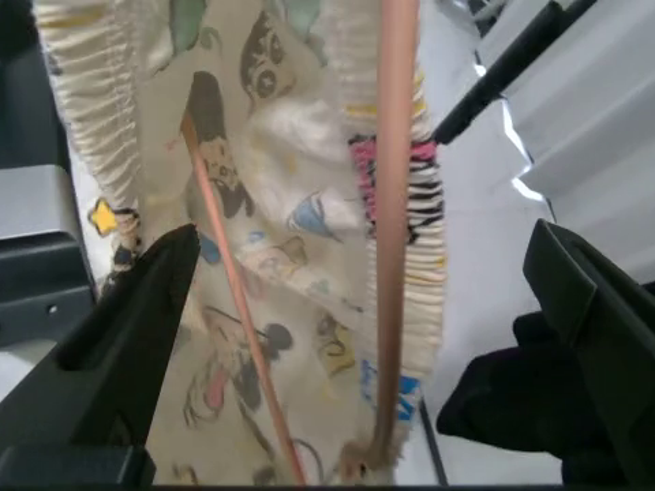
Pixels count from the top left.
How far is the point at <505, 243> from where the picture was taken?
140.7 centimeters
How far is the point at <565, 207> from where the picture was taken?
141.6 centimeters
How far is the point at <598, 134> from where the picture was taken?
125.5 centimeters
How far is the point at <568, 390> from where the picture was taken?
52.1 centimeters
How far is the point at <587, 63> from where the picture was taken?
127.7 centimeters
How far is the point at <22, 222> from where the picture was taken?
27.7 centimeters
